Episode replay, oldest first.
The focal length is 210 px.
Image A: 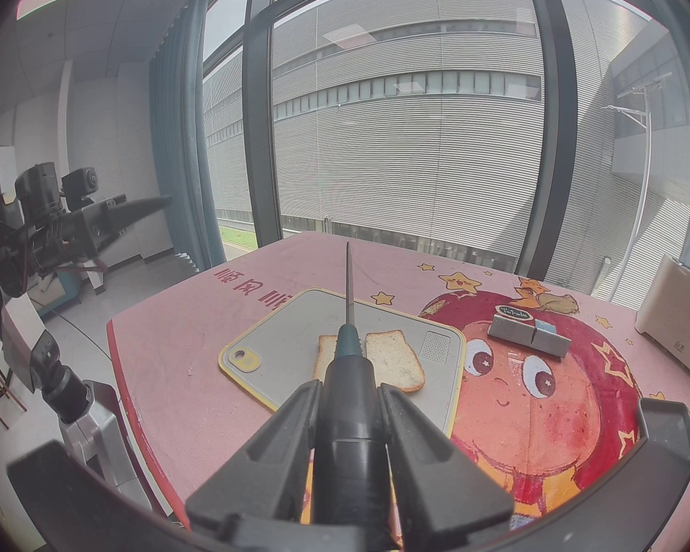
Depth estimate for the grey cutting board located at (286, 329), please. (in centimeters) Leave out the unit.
27.4

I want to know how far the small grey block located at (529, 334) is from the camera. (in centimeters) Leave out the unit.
21.8

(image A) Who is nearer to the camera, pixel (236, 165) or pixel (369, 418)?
pixel (369, 418)

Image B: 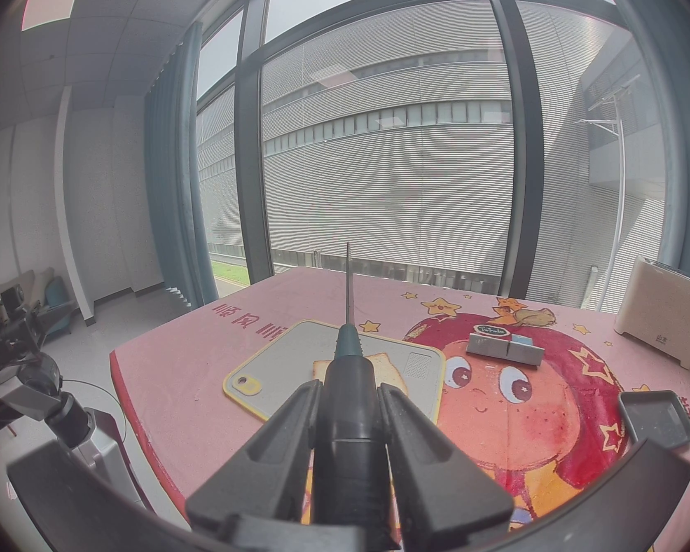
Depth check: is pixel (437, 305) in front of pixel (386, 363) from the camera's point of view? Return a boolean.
False

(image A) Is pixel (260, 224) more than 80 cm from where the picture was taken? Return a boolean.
True

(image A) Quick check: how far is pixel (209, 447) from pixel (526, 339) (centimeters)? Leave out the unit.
37.0

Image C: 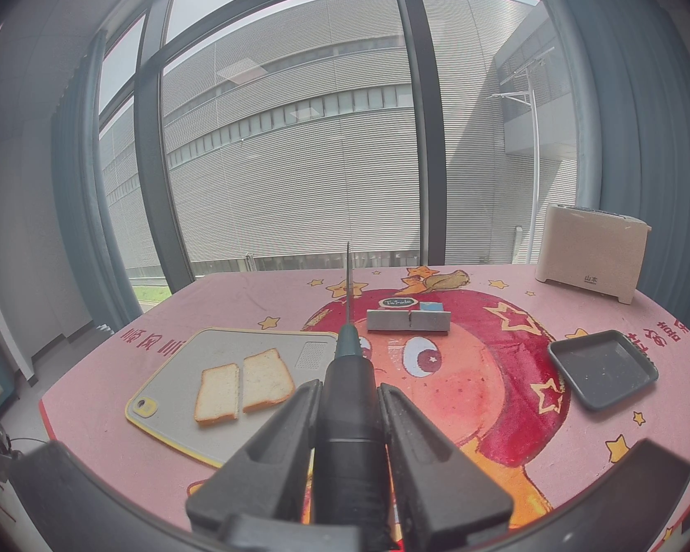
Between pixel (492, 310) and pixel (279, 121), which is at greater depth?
pixel (279, 121)

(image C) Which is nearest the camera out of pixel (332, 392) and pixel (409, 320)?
pixel (332, 392)

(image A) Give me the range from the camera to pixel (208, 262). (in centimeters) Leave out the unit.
177.2

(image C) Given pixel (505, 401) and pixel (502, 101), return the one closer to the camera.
pixel (505, 401)

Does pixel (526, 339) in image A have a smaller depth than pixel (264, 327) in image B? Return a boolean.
True

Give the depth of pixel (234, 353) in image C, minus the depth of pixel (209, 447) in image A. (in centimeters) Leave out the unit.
13.5

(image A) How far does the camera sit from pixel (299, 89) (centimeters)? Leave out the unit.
92.5

